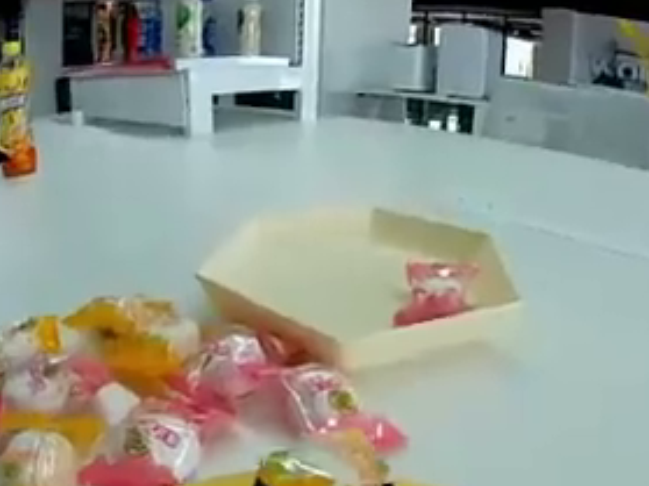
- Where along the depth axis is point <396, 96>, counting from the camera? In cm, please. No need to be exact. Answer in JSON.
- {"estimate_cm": 297}
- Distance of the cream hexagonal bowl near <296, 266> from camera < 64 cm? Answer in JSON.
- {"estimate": true}
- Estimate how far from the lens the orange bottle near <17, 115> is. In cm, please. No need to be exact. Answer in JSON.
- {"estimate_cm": 65}
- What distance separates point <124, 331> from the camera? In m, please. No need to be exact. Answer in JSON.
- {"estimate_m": 0.25}
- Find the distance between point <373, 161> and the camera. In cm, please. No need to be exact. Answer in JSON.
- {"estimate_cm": 80}
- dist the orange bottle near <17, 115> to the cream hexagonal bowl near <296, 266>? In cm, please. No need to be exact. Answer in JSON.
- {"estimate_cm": 58}
